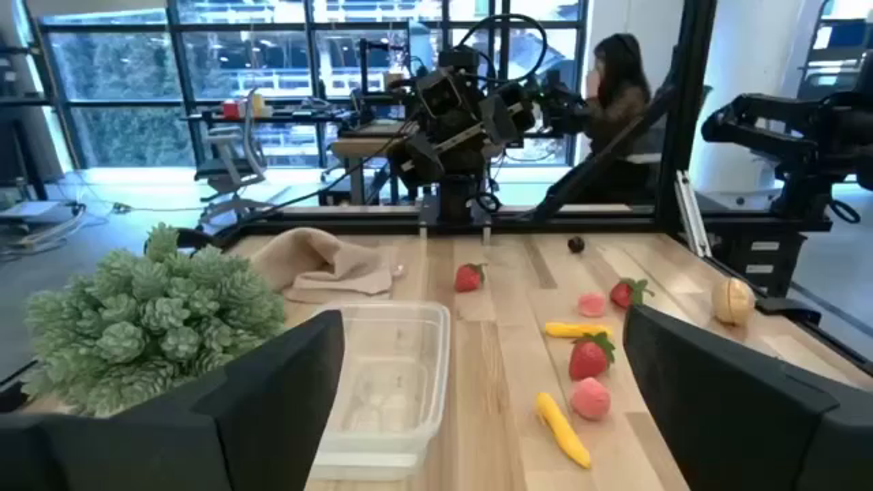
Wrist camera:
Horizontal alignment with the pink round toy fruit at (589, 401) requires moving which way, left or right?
Right.
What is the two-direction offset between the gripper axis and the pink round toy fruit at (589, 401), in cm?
10.3 cm to the right / 16.7 cm down.
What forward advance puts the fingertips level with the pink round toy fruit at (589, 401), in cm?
17.9 cm.
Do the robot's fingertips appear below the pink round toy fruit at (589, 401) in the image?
No.
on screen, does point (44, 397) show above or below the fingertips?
Below.
